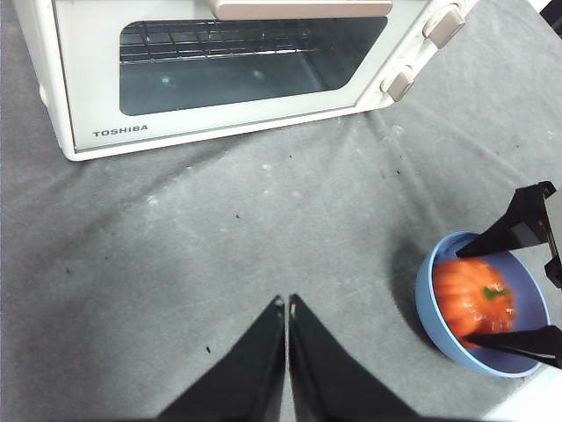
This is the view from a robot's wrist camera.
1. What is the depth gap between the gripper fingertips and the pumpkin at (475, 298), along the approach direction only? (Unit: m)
0.21 m.
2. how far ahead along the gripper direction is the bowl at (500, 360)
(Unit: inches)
8 in.
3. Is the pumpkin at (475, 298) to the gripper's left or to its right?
Right.
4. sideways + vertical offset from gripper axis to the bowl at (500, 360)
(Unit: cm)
20 cm to the right and 19 cm down.
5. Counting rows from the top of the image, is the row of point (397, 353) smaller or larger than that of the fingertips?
Larger.
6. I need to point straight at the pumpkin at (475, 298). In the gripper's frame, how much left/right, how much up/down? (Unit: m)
0.17 m to the right and 0.13 m down.
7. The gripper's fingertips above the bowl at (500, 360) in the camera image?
Yes.
